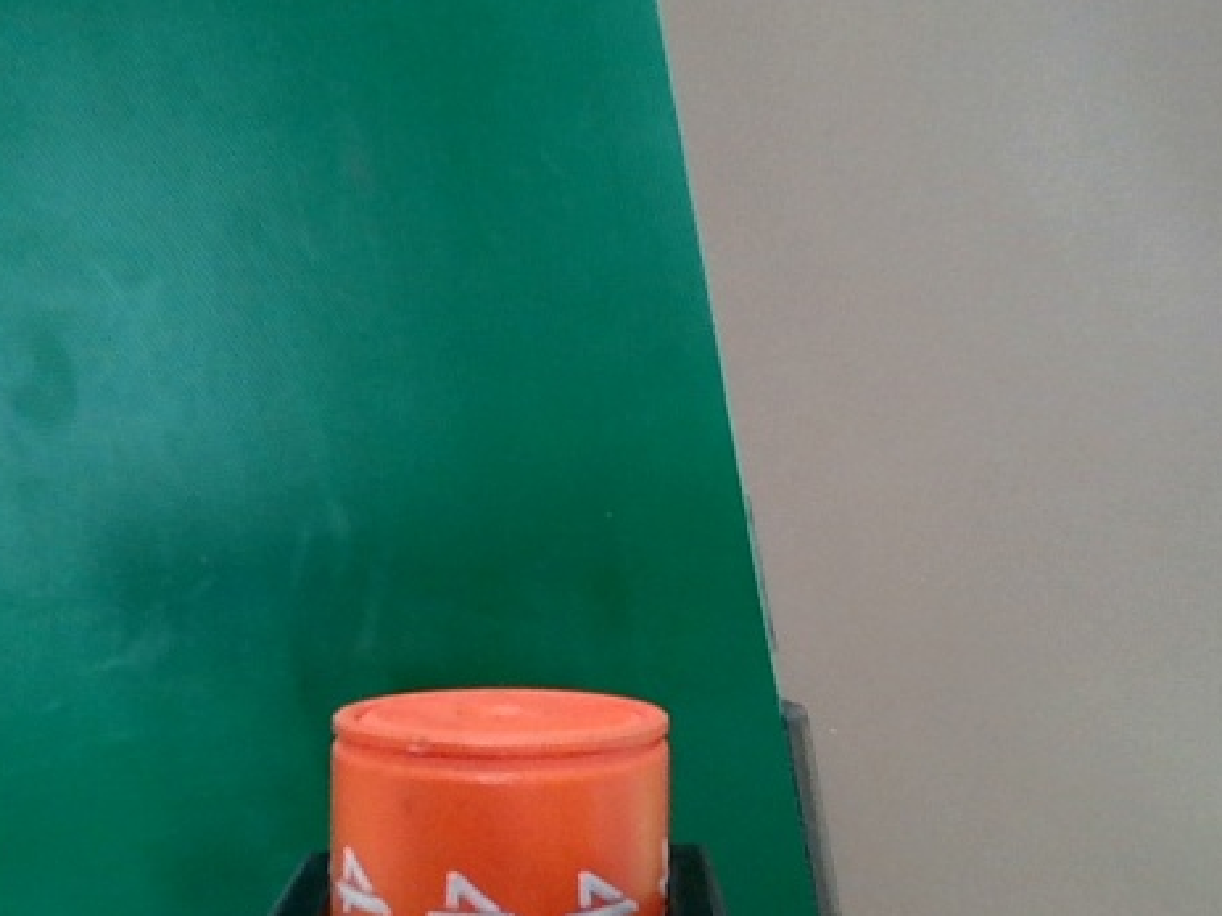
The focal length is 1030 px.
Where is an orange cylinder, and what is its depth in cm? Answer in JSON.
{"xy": [500, 814], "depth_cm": 11.9}
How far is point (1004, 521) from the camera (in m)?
0.305
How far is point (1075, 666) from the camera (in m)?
0.310
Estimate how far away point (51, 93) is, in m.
0.173
